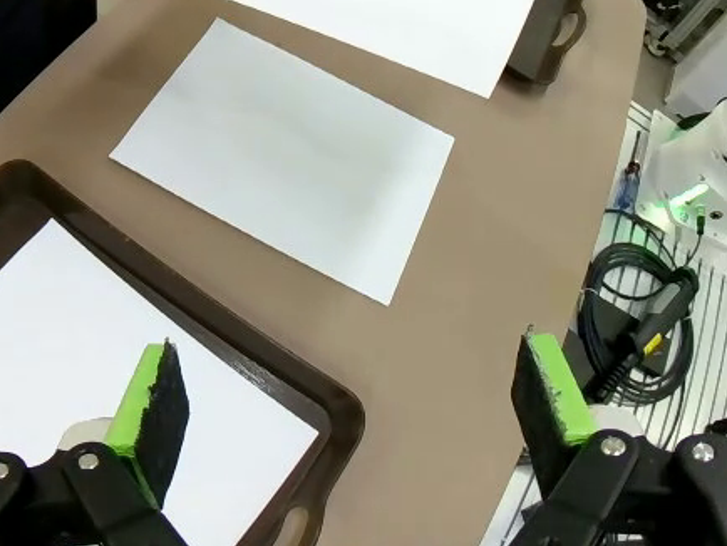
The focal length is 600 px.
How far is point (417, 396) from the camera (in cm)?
52.1
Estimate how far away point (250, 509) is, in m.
0.435
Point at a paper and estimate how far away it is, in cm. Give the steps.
Position in the image: (273, 144)
Edges: (161, 89), (421, 222)
Span in the image = √((421 - 161)² + (222 - 89)²) = 292 px
Physical span ≈ 29.8 cm
Distance = focal length × physical span / span in the image = 600 × 29.8 / 292 = 61.2 cm
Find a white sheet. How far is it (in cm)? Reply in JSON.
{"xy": [39, 357], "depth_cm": 44.4}
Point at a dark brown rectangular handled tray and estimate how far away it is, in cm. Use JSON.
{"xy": [20, 198], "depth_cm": 50.0}
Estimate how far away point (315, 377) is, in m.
0.484
